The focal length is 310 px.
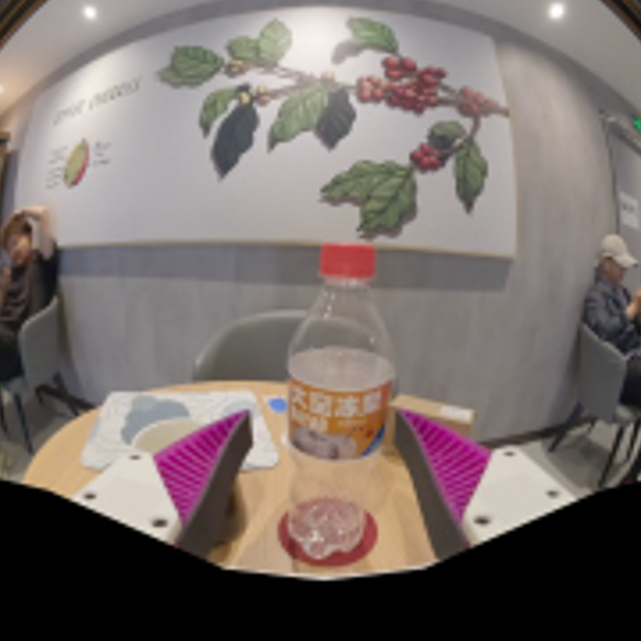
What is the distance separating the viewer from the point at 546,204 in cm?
114.0

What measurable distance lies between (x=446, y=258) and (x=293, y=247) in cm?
64.7

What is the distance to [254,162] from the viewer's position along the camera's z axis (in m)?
1.12

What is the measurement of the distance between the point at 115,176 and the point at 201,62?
0.69 m

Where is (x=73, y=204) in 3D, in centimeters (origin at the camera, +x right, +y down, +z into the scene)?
(-133.0, -58.2, 116.5)

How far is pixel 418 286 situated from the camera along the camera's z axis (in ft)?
4.14

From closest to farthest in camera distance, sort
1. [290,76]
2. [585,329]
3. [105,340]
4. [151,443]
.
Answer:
[151,443] < [290,76] < [585,329] < [105,340]

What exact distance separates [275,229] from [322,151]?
367mm

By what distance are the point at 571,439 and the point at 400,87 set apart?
2.23 m

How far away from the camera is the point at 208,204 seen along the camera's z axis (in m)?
1.16

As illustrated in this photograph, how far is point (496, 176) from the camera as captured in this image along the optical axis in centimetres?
109.1

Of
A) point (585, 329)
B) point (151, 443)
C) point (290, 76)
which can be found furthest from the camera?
point (585, 329)

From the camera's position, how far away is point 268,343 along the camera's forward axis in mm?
1099

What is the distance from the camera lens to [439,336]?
4.317 feet

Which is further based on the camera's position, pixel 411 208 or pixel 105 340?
pixel 105 340

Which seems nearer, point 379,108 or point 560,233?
point 379,108

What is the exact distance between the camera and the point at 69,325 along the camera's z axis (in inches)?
54.64

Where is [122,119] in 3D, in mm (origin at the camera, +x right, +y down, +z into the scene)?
(-996, -972, 1054)

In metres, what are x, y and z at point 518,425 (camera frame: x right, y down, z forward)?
(1.123, 0.626, 1.446)

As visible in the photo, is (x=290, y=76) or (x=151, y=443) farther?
(x=290, y=76)

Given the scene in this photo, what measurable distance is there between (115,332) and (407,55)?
1.98 meters

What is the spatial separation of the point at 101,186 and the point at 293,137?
38.93 inches

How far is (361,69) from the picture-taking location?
3.267ft
